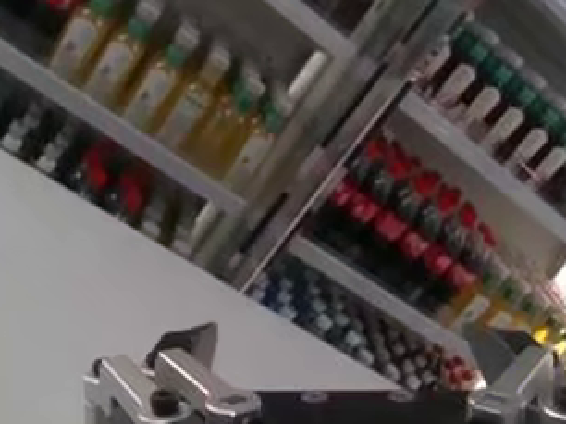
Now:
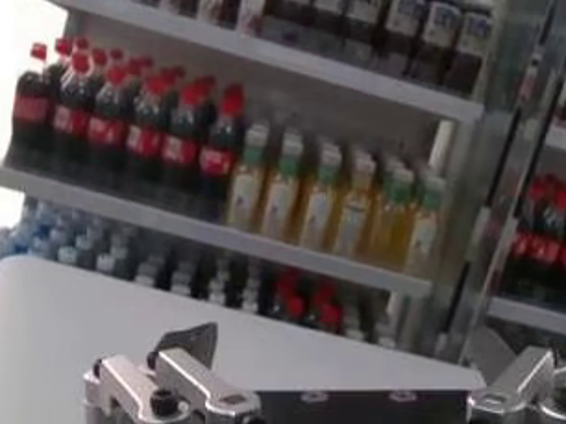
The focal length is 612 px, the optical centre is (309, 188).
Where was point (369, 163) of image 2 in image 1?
[223, 60]
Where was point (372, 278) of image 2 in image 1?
[192, 181]
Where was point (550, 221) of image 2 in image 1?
[378, 183]
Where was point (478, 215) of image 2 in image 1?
[311, 152]
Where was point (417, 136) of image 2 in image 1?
[289, 58]
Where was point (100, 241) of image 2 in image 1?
out of view
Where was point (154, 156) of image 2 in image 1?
out of view
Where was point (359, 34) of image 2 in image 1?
out of view
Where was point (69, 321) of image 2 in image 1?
out of view
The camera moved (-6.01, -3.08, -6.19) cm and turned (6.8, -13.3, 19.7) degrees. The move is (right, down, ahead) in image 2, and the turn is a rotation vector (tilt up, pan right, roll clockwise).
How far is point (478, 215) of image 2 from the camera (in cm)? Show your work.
In image 1: (311, 152)
Lens distortion: small
Without the rotation = (311, 152) rotated by (-6.8, 13.3, -19.7) degrees = (453, 200)
Shift in x = 453 − 478 = -25 px
Pixels from centre = 453 − 309 = 144 px
Depth = (focal length × move right − pixels from centre × move ahead) / shift = (612 × (-6.01) − 144 × (-6.19)) / (-25) = (-3678.12 − (-891.36)) / (-25) = -2786.76 / (-25) = 111.5 cm
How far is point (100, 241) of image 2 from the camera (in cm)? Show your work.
In image 1: out of view, so can't triangulate
Depth ≈ 127.7 cm
